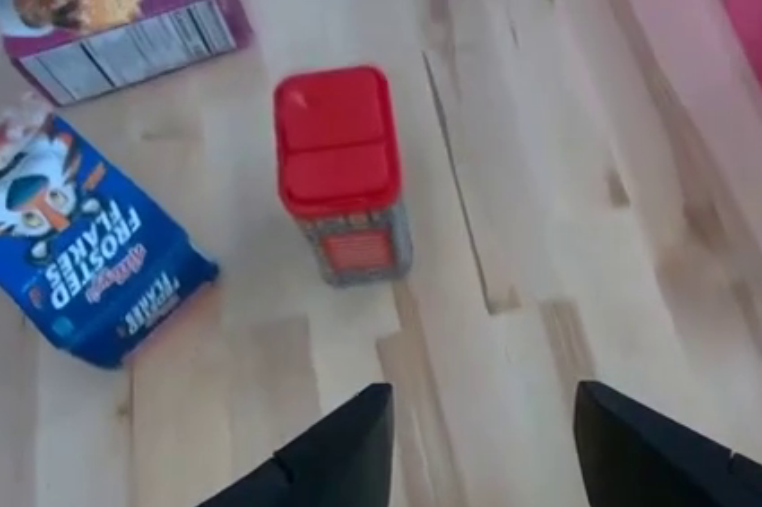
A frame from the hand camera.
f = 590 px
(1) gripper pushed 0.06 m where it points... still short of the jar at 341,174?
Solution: yes
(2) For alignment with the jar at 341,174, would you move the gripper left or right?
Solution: left
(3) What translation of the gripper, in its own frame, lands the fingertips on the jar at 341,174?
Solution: left: 0.049 m, up: 0.027 m, forward: 0.131 m
